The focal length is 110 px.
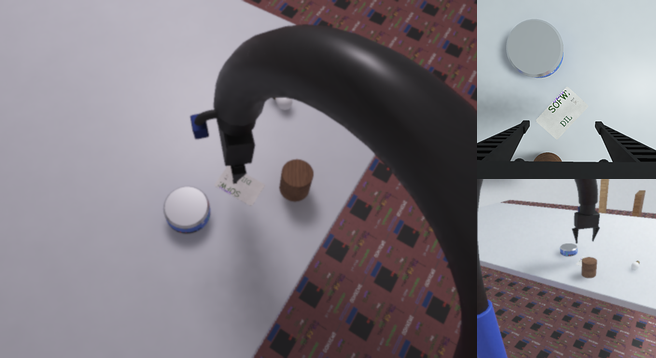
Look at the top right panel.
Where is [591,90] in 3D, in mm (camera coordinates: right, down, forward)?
(46, 1, 203)

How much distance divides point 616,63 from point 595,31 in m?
0.067

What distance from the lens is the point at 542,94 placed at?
20.1 centimetres

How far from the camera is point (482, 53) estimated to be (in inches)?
7.62

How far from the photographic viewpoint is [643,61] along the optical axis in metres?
0.202

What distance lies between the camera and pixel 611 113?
0.207 meters

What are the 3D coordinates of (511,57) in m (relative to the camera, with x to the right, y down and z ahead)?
(-0.080, -0.046, 0.161)

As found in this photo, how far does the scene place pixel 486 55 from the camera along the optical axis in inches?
7.63

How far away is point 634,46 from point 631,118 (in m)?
0.128

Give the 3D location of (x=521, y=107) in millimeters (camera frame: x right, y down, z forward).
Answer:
(-82, 32, 201)

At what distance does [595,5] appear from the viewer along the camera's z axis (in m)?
0.193

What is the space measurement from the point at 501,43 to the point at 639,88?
0.258 meters

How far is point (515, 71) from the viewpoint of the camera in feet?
0.646

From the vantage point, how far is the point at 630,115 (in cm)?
20.8

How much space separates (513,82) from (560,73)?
0.085 meters

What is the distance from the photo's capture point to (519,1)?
0.190 m

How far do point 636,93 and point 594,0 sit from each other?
0.179 meters
